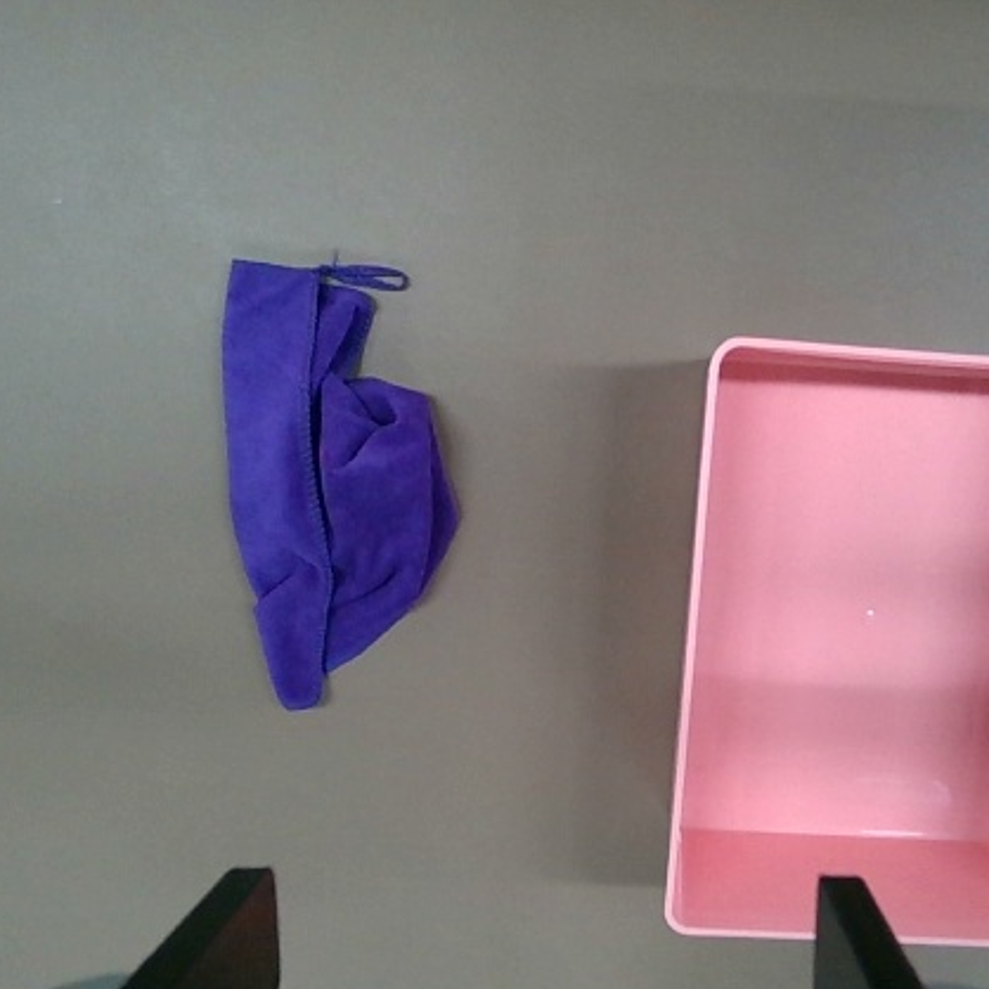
The three-part move needed to put the fingertips on the pink bin @ 933,533 is 0.205m right, 0.030m up and 0.389m forward.
